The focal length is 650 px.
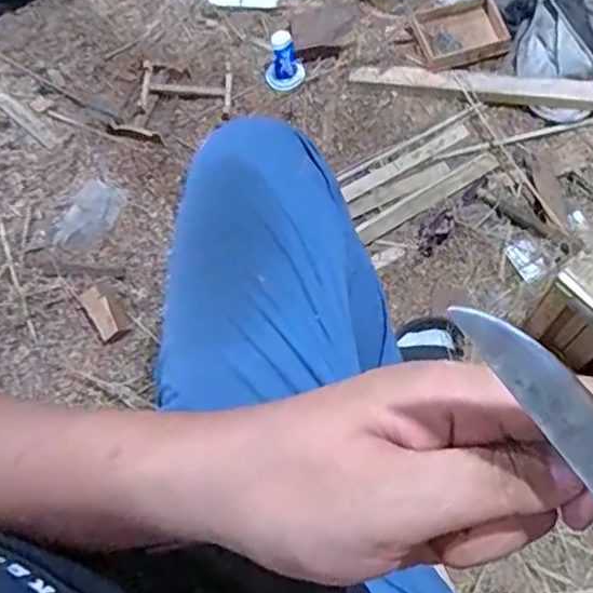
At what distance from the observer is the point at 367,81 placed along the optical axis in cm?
119.2

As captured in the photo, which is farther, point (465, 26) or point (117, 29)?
point (117, 29)

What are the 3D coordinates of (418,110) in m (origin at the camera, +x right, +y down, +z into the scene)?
(0.225, -0.342, 1.149)

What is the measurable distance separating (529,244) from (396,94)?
1.266 ft

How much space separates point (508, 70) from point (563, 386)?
3.631ft

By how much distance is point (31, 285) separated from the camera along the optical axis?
1026mm

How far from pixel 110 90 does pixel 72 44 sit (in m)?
0.153

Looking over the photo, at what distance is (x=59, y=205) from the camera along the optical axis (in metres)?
1.100

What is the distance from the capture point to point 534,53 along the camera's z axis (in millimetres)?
1127

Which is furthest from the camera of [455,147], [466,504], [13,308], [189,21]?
[189,21]

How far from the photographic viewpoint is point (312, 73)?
47.40 inches

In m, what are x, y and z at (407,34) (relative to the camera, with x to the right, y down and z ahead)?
(0.214, -0.506, 1.194)

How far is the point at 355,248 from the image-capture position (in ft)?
2.142

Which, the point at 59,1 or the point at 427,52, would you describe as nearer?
the point at 427,52

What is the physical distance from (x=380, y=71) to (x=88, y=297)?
656 mm

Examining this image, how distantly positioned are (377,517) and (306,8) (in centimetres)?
125.6

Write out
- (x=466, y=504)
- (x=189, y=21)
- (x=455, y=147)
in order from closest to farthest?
1. (x=466, y=504)
2. (x=455, y=147)
3. (x=189, y=21)

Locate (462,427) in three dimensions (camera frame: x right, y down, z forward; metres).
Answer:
(0.053, 0.041, 0.202)

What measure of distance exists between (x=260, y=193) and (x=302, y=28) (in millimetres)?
770

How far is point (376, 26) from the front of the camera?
120.9cm

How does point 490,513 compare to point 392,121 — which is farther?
point 392,121

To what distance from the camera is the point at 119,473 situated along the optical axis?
0.763 ft

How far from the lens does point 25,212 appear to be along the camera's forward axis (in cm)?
108.7
